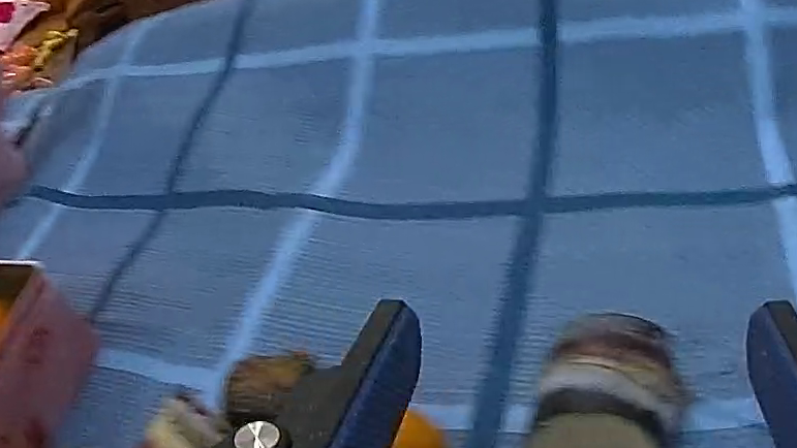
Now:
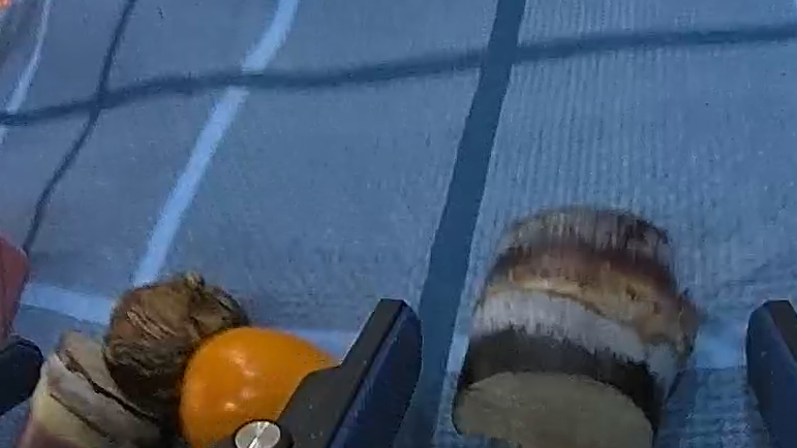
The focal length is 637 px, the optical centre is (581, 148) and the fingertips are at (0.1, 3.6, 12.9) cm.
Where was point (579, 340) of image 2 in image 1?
[612, 392]
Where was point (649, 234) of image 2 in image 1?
[657, 334]
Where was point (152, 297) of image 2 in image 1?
[266, 367]
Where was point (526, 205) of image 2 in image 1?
[562, 318]
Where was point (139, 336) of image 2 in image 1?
[259, 395]
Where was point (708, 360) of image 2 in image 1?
[695, 425]
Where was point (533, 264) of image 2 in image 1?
[579, 348]
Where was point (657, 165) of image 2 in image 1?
[658, 292]
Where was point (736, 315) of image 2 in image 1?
[716, 395]
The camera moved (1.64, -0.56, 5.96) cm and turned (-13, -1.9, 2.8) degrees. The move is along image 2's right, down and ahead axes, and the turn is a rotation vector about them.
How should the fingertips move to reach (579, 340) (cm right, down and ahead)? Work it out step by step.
In image 1: (612, 392)
Lens distortion: too large to triangulate
Depth ≈ 10.0 cm
Right of the camera = (x - centre x) * depth / focal length = (579 - 581) * 10.0 / 637 = 0.0 cm
Down from the camera = (y - centre y) * depth / focal length = (340 - 148) * 10.0 / 637 = 3.0 cm
Offset = (right, down, depth) - fingertips = (0.0, 3.0, 10.0) - (0.1, 3.6, 12.9) = (-0.1, -0.6, -2.9) cm
If I closed now, would that point be between the fingertips? maybe
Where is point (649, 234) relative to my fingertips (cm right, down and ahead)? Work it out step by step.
In image 1: (657, 334)
Lens distortion: too large to triangulate
Depth ≈ 12.0 cm
Right of the camera = (x - centre x) * depth / focal length = (649 - 581) * 12.0 / 637 = 1.3 cm
Down from the camera = (y - centre y) * depth / focal length = (234 - 148) * 12.0 / 637 = 1.6 cm
Offset = (right, down, depth) - fingertips = (1.3, 1.6, 12.0) - (0.1, 3.6, 12.9) = (1.2, -2.0, -0.9) cm
If I closed now, would that point be between the fingertips? no
